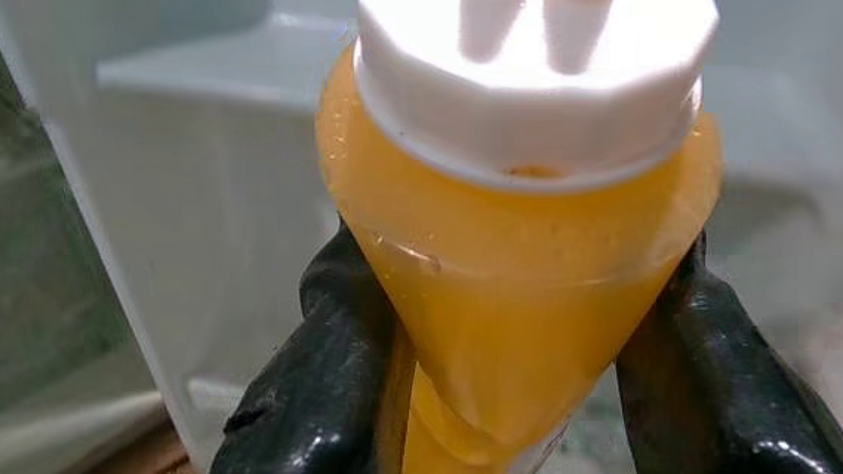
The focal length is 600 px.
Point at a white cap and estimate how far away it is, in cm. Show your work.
Location: (531, 49)
Edge pixels: (360, 34), (713, 34)
Apparent span = 713 - 360 = 353 px
Real span: about 3.5 cm
Distance = focal length * real span / apparent span = 600 * 3.5 / 353 = 5.9 cm
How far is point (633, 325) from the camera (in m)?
0.072
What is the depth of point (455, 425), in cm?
9.2
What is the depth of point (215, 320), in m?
0.375
